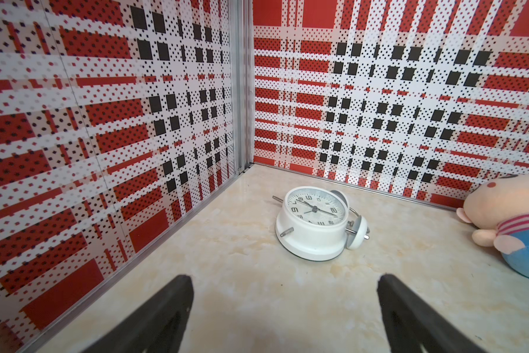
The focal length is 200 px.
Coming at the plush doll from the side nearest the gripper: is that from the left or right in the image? Left
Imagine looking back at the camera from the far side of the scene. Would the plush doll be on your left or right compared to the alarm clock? Left
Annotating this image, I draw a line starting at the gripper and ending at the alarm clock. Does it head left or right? Right
